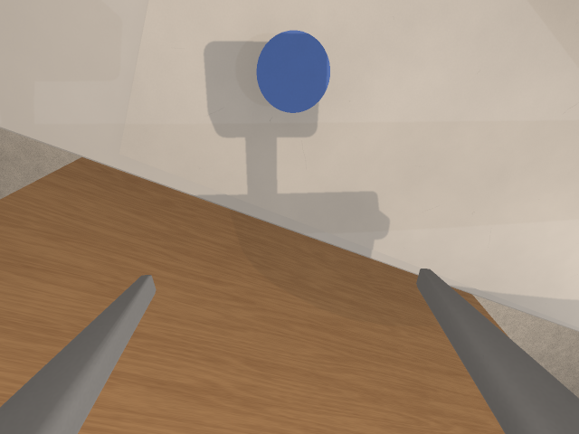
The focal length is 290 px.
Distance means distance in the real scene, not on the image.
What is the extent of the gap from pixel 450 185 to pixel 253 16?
0.17 metres

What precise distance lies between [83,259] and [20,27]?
357 millimetres

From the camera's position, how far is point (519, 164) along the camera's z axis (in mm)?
205

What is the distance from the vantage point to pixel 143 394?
0.31 meters

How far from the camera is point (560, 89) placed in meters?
0.18

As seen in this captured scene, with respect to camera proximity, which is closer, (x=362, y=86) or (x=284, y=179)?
(x=362, y=86)

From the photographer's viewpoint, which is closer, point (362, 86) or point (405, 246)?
point (362, 86)

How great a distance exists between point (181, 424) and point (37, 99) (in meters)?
0.32

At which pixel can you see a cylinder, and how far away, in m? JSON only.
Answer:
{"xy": [293, 71], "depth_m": 0.146}

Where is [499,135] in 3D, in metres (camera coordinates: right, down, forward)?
(0.142, -0.055, 0.194)

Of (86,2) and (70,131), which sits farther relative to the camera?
(70,131)

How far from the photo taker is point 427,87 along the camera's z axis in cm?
17.7

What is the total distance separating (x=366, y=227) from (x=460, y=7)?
0.14 m

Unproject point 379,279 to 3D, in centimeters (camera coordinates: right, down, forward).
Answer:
(23.5, 16.4, 75.3)

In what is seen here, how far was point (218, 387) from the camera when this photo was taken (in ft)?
1.16

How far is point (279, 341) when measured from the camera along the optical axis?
1.478ft

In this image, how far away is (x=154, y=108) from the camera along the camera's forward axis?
0.17 metres

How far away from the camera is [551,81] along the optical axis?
17.9 centimetres
